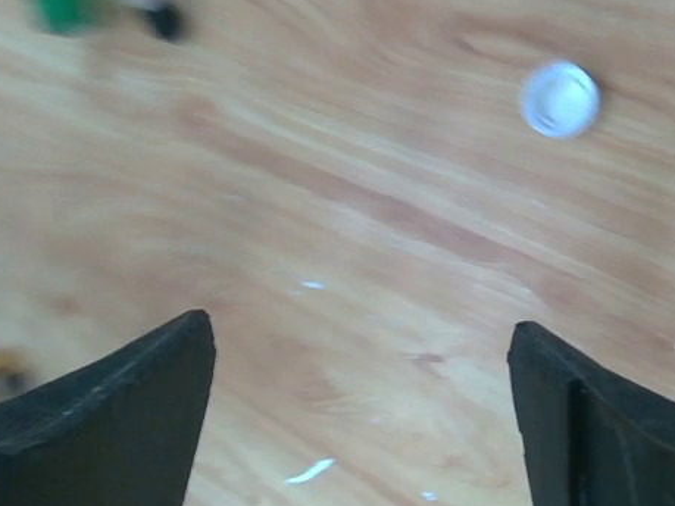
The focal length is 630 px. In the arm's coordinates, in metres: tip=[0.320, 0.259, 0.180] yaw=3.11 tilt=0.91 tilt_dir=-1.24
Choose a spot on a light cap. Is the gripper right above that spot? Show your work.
Light cap: pixel (559, 99)
Going straight down, the gripper lands at: (520, 274)
Gap right in the image ≈ 0.020 m
Gap up in the image ≈ 0.078 m
Image right, in the arm's axes = (cos(yaw), sin(yaw)) = (cos(3.11), sin(3.11)) = (-1.000, 0.032)
Image up, in the arm's axes = (-sin(yaw), cos(yaw)) = (-0.032, -1.000)
Move = gap right × image right + gap up × image up = 0.020 × (-1.000, 0.032) + 0.078 × (-0.032, -1.000) = (-0.022, -0.077) m
Goal = tip + move = (0.320, 0.259) + (-0.022, -0.077) = (0.298, 0.182) m
Length of the move = √((-0.022)² + (-0.077)²) = 0.080 m
Lined up (within 0.02 m)? 0.080 ≥ 0.02, so no
